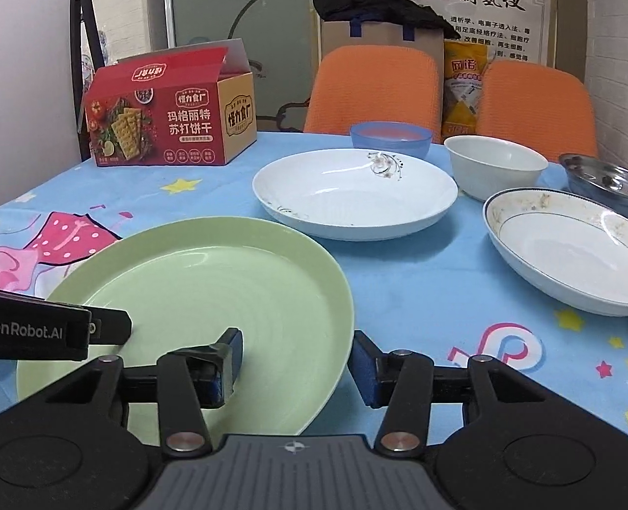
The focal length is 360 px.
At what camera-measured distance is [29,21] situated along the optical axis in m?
0.423

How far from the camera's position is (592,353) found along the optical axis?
168mm

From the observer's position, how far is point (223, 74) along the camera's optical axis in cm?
41.7

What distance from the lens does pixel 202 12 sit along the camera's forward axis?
1344 mm

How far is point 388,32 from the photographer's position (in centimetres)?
102.4

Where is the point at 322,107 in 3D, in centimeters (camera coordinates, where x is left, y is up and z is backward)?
(-2.5, 39.6, -93.0)

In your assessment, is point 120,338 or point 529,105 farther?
point 529,105

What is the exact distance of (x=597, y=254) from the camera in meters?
0.249

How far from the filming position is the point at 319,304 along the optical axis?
0.168 meters

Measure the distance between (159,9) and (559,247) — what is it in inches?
74.18

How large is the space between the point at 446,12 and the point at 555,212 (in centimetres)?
118.1

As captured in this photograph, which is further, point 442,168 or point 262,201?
point 442,168

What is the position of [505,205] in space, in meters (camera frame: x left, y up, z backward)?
(-0.167, 0.042, -0.286)

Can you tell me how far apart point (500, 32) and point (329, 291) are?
4.546 ft

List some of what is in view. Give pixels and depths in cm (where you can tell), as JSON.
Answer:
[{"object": "red cracker box", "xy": [171, 120], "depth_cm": 42.0}, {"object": "white bowl", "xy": [498, 166]}, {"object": "white flower-print plate", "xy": [355, 194], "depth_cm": 35.7}, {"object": "blue bowl", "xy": [389, 137]}, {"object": "steel bowl", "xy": [610, 181]}, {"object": "green plate", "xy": [208, 294], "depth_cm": 18.6}]

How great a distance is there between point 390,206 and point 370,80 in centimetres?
68.1

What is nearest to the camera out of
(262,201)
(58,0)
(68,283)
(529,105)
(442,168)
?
(68,283)

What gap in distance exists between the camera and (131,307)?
0.177 metres
